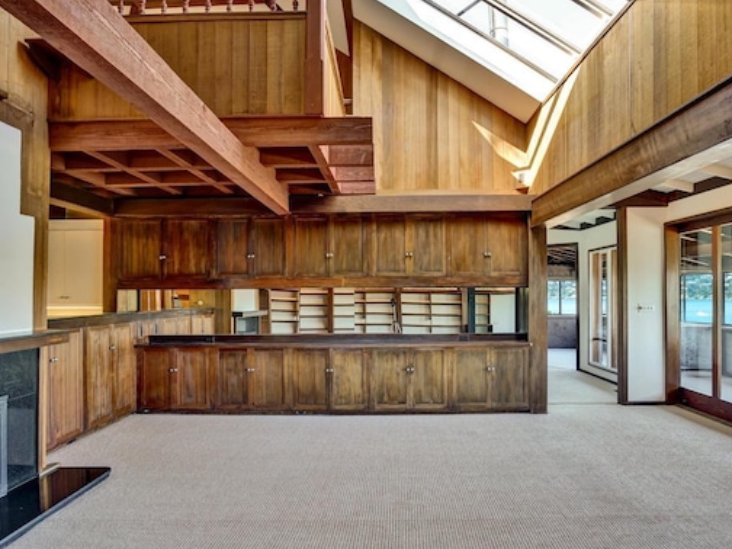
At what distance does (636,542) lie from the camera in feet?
7.25

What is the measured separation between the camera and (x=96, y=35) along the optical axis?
5.54 ft

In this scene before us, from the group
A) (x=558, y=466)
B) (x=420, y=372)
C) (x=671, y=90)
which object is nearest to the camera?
(x=671, y=90)

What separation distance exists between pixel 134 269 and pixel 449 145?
4.08m

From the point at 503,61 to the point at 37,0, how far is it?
4311mm

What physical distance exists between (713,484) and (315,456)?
2.96 meters

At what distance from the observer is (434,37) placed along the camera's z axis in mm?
4815

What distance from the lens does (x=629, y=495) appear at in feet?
8.88

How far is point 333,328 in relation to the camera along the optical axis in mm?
6753

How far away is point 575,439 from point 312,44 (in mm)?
3951

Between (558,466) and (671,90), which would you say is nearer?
(671,90)

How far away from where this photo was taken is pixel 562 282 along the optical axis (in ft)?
35.4

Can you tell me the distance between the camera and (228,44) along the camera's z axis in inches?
122

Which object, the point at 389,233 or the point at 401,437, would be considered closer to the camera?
the point at 401,437

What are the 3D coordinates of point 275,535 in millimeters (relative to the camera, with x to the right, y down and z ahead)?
(-506, 1471, 2408)

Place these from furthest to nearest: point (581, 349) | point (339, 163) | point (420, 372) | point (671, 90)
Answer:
point (581, 349) → point (420, 372) → point (339, 163) → point (671, 90)

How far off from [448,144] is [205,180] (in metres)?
2.85

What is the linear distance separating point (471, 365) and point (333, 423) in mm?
1655

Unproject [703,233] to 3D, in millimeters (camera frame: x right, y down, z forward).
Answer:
(3997, -490, 4812)

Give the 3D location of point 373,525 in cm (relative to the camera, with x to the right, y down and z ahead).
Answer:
(5, 147, 247)

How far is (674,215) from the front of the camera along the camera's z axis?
5.00 m

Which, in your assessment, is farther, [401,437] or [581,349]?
[581,349]

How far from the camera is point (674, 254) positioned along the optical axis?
16.6 feet
